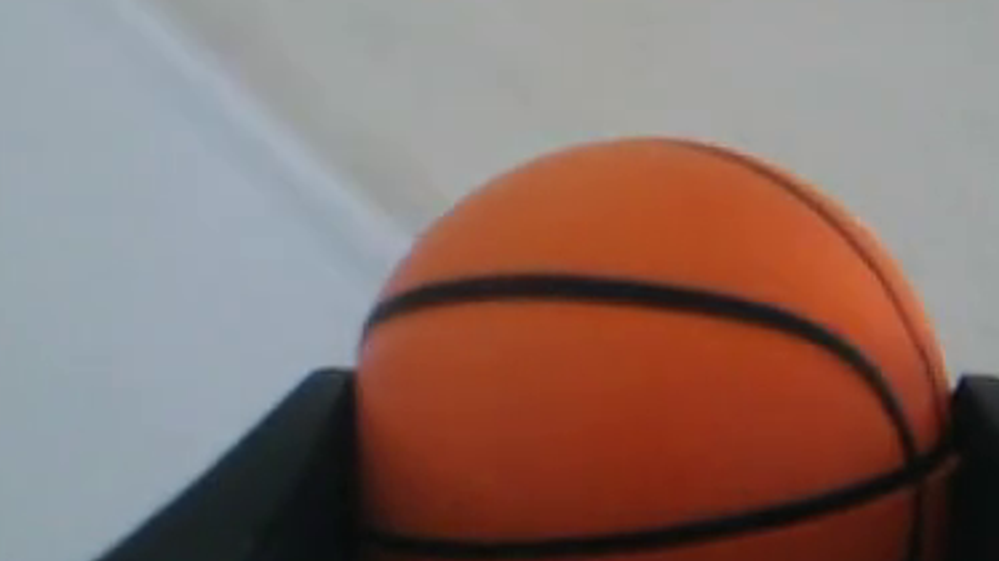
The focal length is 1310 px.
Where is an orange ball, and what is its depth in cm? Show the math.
Pixel: (653, 380)
Edges: (361, 474), (944, 474)
Apparent size = 944 - 361 = 583 px
Actual size: about 4.7 cm
Depth = focal length * actual size / apparent size = 1310 * 4.7 / 583 = 10.6 cm
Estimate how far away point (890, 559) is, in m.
0.102
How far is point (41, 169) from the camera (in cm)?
30.3
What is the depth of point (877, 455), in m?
0.102
